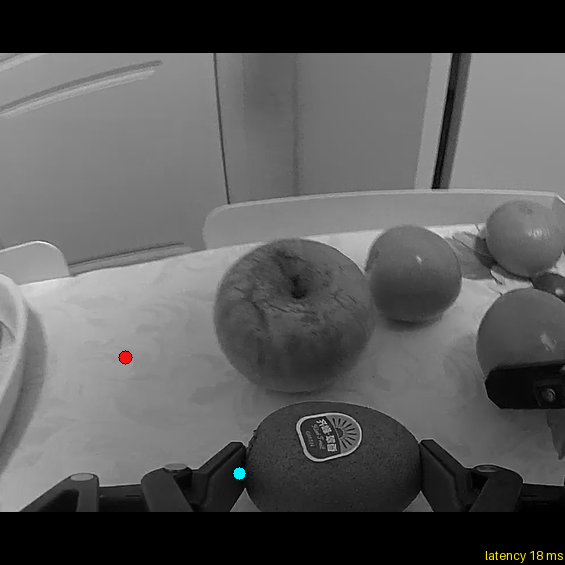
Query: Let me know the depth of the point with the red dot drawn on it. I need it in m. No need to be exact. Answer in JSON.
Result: {"result_m": 0.23}
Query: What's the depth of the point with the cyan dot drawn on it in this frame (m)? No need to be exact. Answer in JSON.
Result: {"result_m": 0.13}
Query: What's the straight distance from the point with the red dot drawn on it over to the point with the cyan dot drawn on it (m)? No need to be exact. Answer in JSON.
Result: {"result_m": 0.12}
